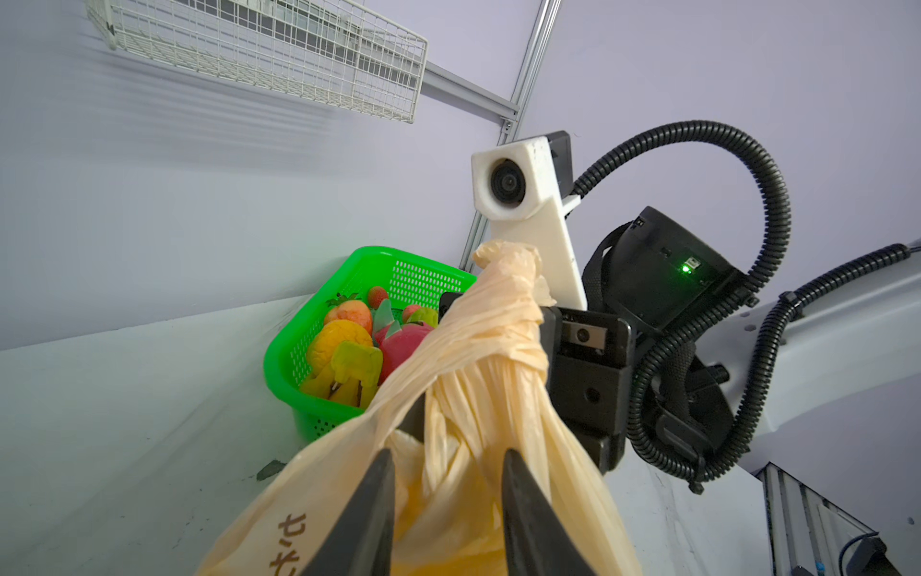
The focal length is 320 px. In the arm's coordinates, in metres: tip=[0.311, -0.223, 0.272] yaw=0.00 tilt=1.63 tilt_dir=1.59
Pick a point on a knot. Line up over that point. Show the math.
Knot: pixel (502, 319)
Where the gripper would land: (449, 471)
Error right in the image: about 0.005 m
Error up in the image: about 0.019 m
Image right, in the arm's axes = (cos(yaw), sin(yaw)) = (cos(0.00), sin(0.00)) = (1.000, 0.000)
Image up, in the arm's axes = (-sin(yaw), cos(yaw)) = (0.000, 1.000)
Move = error right * image right + error up * image up = 0.005 * (1.000, 0.000) + 0.019 * (0.000, 1.000) = (0.005, 0.019) m
New position = tip + move = (0.311, -0.223) + (0.005, 0.019) = (0.316, -0.204) m
Length of the move = sqrt(0.005^2 + 0.019^2) = 0.01965 m
Lined up to begin with (within 0.02 m)? 0.01965 < 0.02, so yes
